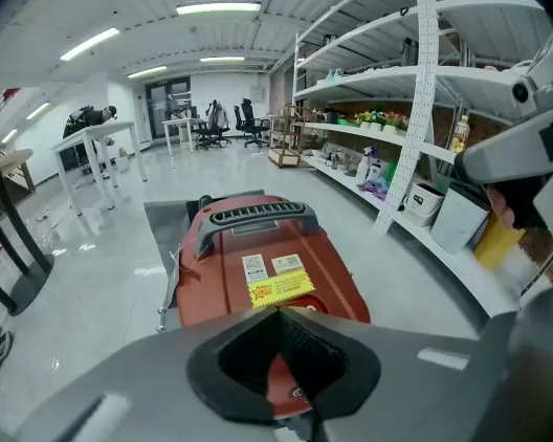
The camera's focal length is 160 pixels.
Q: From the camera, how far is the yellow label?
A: 0.131 m
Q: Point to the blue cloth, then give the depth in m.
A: not found
